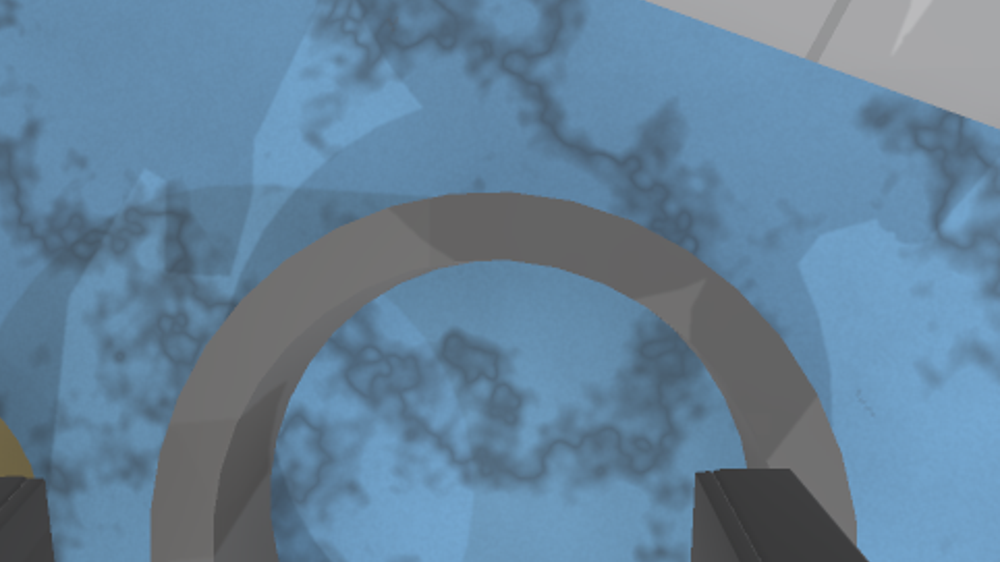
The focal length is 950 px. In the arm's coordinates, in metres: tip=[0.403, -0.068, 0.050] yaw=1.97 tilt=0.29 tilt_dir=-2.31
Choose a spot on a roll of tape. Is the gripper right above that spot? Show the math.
Roll of tape: pixel (291, 324)
Spot straight below the gripper: (440, 449)
Error right in the picture ≈ -0.017 m
Error up in the picture ≈ 0.021 m
Picture right, in the arm's axes = (cos(yaw), sin(yaw)) = (cos(1.97), sin(1.97)) = (-0.389, 0.921)
Picture up, in the arm's axes = (-sin(yaw), cos(yaw)) = (-0.921, -0.389)
Move = error right × picture right + error up × picture up = -0.017 × (-0.389, 0.921) + 0.021 × (-0.921, -0.389) = (-0.013, -0.024) m
Goal = tip + move = (0.403, -0.068) + (-0.013, -0.024) = (0.390, -0.092) m
Distance to move = √((-0.013)² + (-0.024)²) = 0.027 m
Lined up (within 0.02 m)? 0.027 ≥ 0.02, so no
